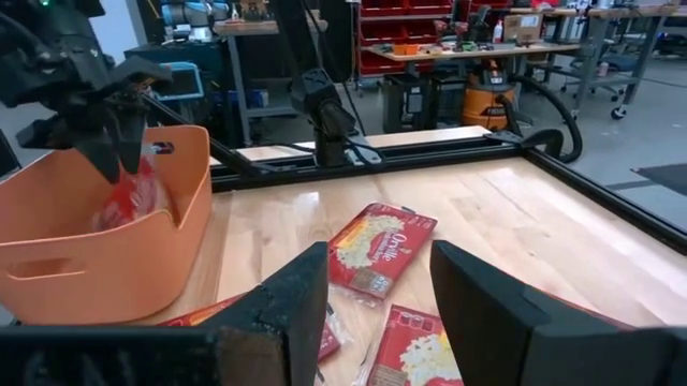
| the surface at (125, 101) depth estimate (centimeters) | 36 |
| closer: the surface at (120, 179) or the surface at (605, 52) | surface at (120, 179) |
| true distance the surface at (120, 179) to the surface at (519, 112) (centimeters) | 351 |
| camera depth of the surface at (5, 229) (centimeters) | 34 |
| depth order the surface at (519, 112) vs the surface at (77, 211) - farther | surface at (519, 112) |
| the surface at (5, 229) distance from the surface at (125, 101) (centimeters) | 17 |
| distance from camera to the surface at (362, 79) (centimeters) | 378 |
